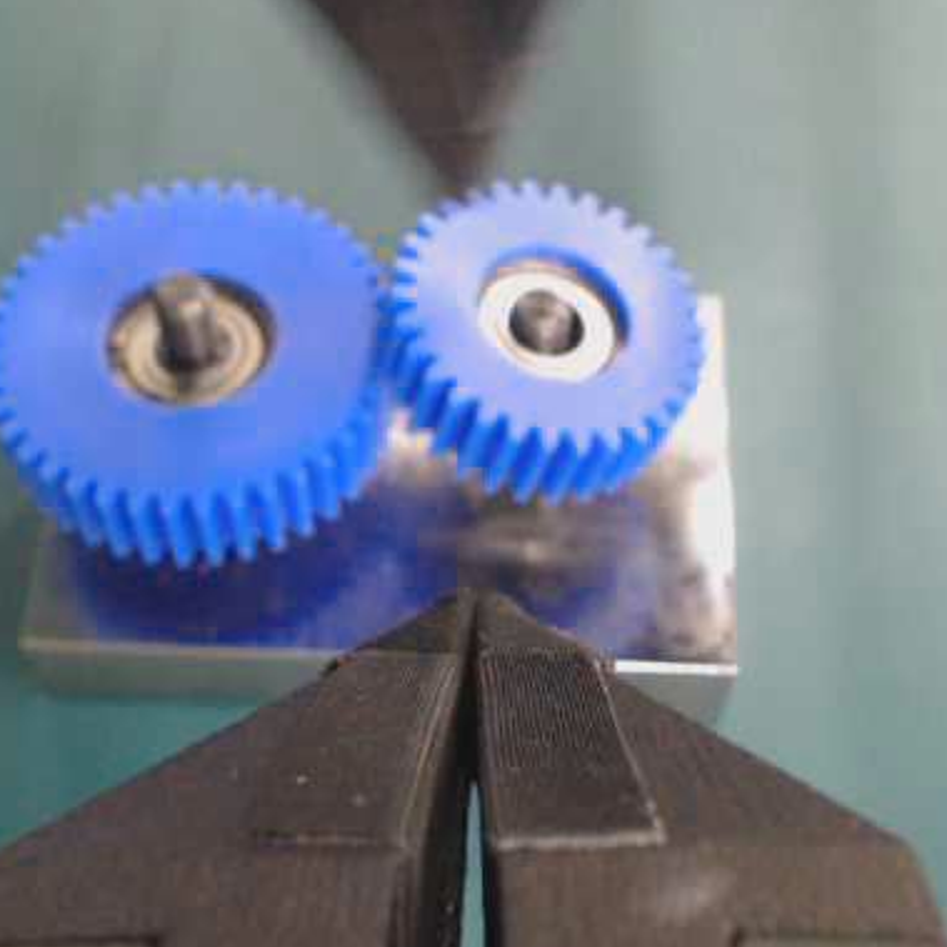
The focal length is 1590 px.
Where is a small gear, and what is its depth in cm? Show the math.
Position in the image: (545, 343)
Endpoints: (388, 342), (700, 342)
Size in pixels = 700 - 388 = 312 px
Physical size: about 5.3 cm
Distance from the camera = focal length * physical size / size in pixels = 1590 * 5.3 / 312 = 27.0 cm
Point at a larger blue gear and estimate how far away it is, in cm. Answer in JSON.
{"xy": [156, 480], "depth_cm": 25.8}
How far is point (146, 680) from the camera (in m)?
0.302
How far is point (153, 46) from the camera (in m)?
0.404
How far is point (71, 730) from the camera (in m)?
0.307
